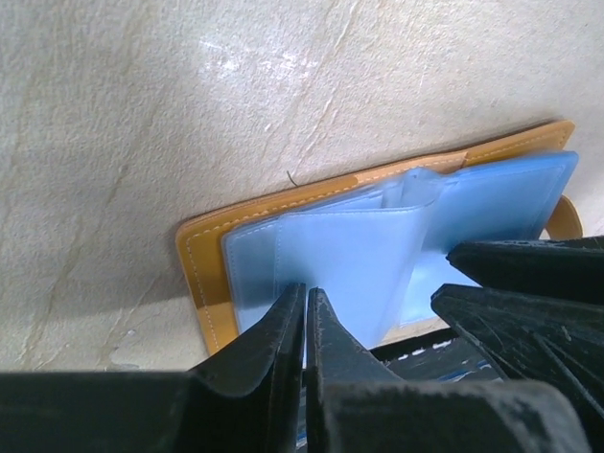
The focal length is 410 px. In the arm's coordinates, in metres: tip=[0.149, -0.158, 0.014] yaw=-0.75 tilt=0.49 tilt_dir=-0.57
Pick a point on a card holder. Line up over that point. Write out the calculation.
Card holder: at (367, 252)
Spot straight below the gripper: (293, 273)
Gap right in the picture ≈ 0.024 m
Gap up in the picture ≈ 0.013 m
Picture right, in the arm's axes = (cos(yaw), sin(yaw)) = (cos(-0.75), sin(-0.75)) = (0.732, -0.682)
Picture up, in the arm's axes = (-sin(yaw), cos(yaw)) = (0.682, 0.732)
Move = gap right × picture right + gap up × picture up = 0.024 × (0.732, -0.682) + 0.013 × (0.682, 0.732) = (0.026, -0.007) m
New position = tip + move = (0.149, -0.158) + (0.026, -0.007) = (0.175, -0.165) m
Length of the move = √(0.026² + (-0.007)²) = 0.027 m
Lined up to begin with (within 0.02 m)? 0.027 ≥ 0.02, so no
